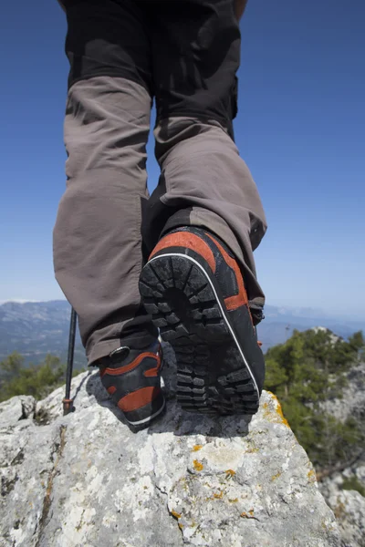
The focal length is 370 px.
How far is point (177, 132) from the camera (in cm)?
54.5
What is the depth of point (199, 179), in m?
0.47
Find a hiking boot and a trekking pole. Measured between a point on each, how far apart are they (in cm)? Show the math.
Hiking boot: at (205, 322), depth ≈ 41.3 cm
Trekking pole: at (69, 366), depth ≈ 68.8 cm
Difference across the image ≈ 26.3 cm
Depth difference = 68.8 − 41.3 = 27.5 cm
Straight-line distance = √(difference across the image² + depth difference²) = √(26.3² + 27.5²) = 38.1 cm
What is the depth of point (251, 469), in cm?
48.5
